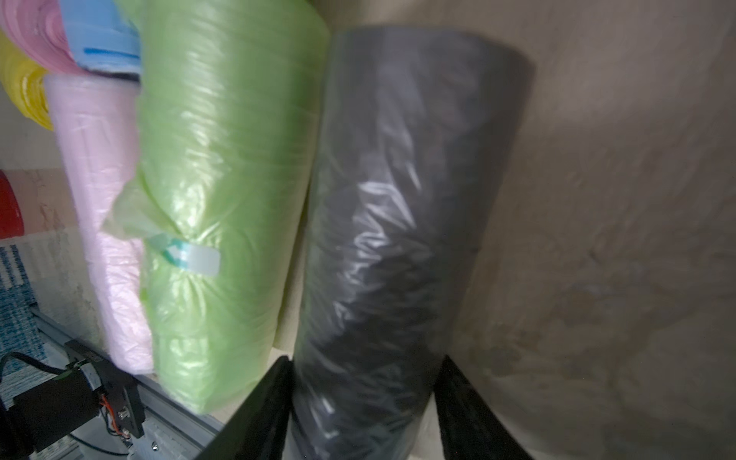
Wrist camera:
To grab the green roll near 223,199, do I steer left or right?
left

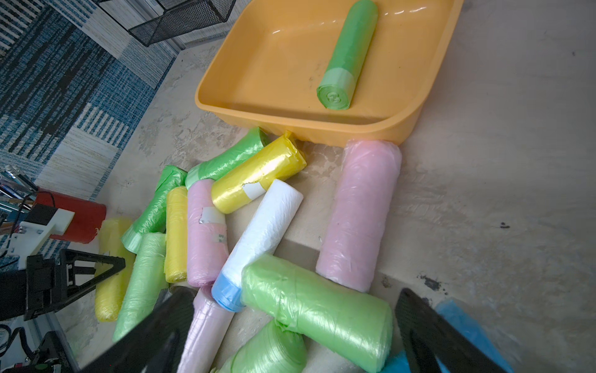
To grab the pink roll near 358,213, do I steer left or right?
right

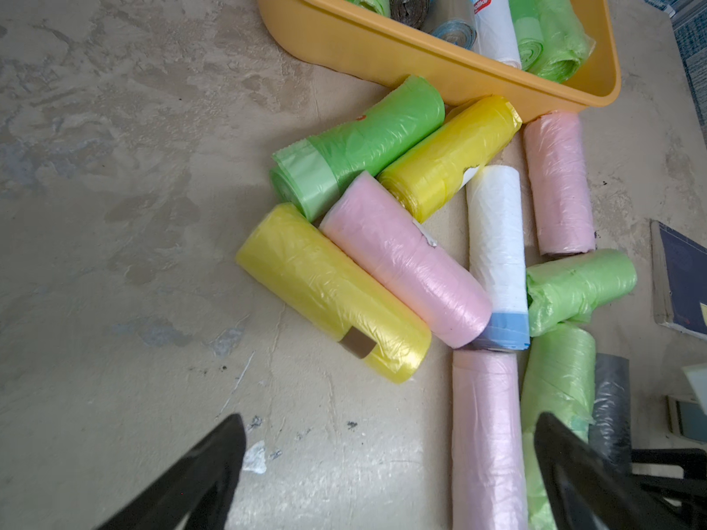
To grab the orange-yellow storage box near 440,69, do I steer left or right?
right

